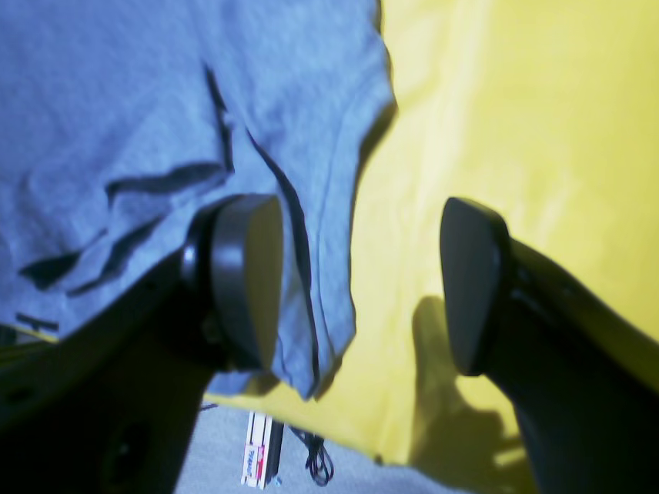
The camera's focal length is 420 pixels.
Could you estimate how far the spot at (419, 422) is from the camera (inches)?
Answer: 9.5 in
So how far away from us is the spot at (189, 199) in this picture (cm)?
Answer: 27.8 cm
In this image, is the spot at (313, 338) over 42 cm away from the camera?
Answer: no
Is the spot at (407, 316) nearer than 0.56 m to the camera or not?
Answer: yes
